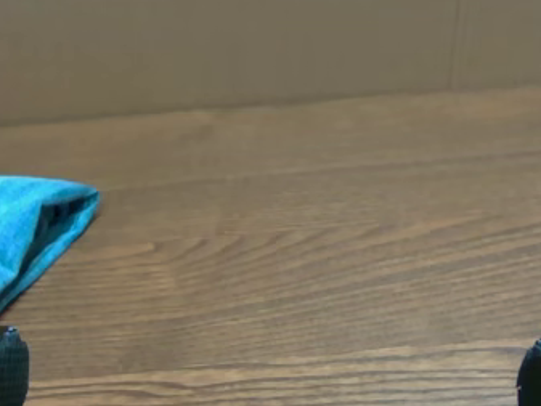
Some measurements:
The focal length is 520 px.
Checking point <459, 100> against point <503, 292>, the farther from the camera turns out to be point <459, 100>.
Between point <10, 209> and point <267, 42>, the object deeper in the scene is point <267, 42>.
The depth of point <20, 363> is 9.6 centimetres.
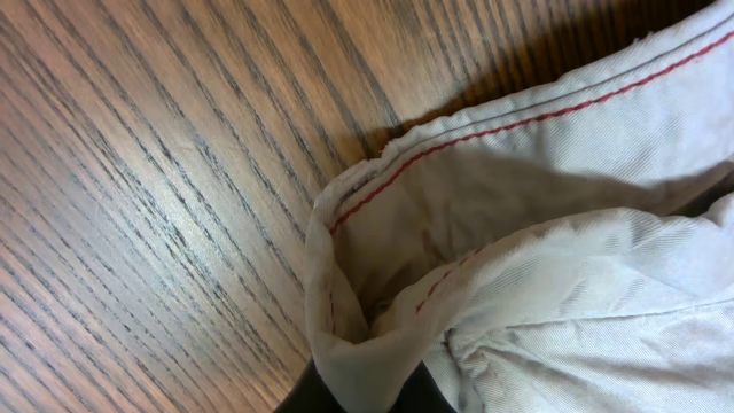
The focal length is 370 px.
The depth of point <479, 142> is 9.3 centimetres.
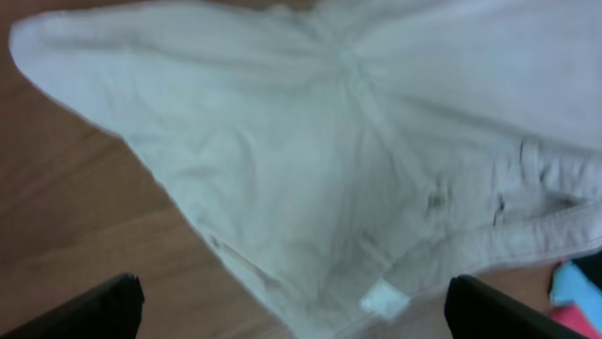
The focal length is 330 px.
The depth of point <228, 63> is 38.0 centimetres.
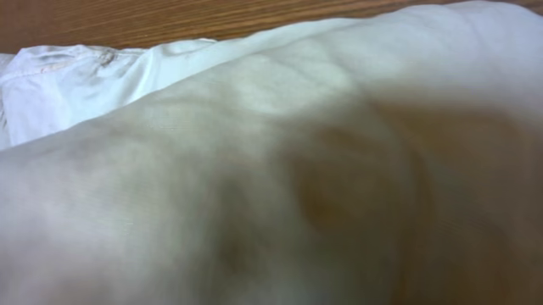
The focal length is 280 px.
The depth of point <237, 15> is 17.0 centimetres.
